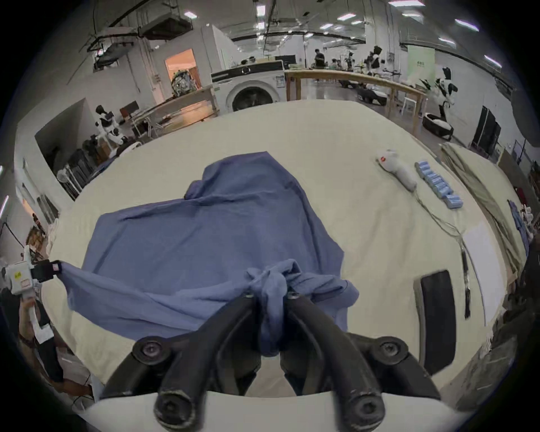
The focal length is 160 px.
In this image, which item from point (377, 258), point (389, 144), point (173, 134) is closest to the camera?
point (377, 258)

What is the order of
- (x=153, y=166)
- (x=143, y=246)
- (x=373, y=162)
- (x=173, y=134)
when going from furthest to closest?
(x=173, y=134) > (x=153, y=166) > (x=373, y=162) > (x=143, y=246)

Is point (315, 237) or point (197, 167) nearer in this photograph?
point (315, 237)

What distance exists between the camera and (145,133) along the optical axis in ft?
11.993

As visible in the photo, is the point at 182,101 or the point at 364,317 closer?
the point at 364,317

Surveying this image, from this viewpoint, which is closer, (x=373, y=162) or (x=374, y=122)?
(x=373, y=162)

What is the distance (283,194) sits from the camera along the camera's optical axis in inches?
11.41

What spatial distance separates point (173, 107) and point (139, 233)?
1.490m

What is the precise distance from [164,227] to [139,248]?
78 millimetres

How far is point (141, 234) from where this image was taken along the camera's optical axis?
0.289 metres

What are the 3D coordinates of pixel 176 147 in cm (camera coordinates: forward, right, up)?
(56.6, -39.9, 29.3)

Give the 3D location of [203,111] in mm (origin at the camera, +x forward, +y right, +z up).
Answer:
(1499, -769, 1210)

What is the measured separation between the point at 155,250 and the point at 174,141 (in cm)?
62.1

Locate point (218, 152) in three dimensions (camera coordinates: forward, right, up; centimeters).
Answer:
(45.2, -15.8, 19.6)

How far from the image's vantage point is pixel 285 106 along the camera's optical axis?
0.693 meters

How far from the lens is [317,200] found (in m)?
0.281

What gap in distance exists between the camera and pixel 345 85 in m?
4.157

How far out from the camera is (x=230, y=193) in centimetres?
30.2

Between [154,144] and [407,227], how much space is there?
109.7cm

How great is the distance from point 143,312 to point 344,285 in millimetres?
244

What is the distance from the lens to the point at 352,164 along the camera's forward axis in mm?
333

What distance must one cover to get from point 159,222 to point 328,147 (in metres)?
0.459

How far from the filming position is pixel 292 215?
0.257 metres
